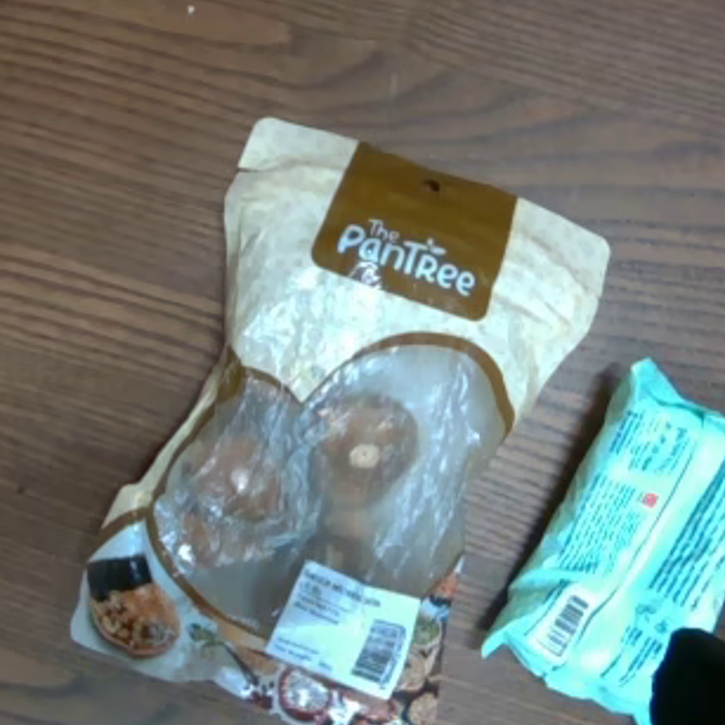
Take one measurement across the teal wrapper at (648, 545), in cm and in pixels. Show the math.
Real size ~ 12.1 cm
Opposite edges: (564, 692), (723, 416)
Size in the image = sqrt((723 - 564)**2 + (692 - 416)**2) = 319 px
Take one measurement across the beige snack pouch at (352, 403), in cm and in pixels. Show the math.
Real size ~ 21.7 cm
Opposite edges: (240, 697), (441, 174)
Size in the image = sqrt((441 - 240)**2 + (697 - 174)**2) = 560 px
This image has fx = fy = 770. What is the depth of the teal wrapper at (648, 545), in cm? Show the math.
Distance from the camera = focal length * real size / size in the image = 770 * 12.1 / 319 = 29.2 cm
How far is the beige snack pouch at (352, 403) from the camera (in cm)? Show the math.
Distance from the camera = focal length * real size / size in the image = 770 * 21.7 / 560 = 29.8 cm
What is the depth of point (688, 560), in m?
0.281
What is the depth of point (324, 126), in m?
0.321
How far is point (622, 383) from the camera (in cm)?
29.5
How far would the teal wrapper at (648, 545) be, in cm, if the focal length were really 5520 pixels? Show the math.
Distance from the camera = focal length * real size / size in the image = 5520 * 12.1 / 319 = 209.4 cm
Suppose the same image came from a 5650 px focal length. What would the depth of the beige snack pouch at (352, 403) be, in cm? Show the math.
Distance from the camera = focal length * real size / size in the image = 5650 * 21.7 / 560 = 218.9 cm
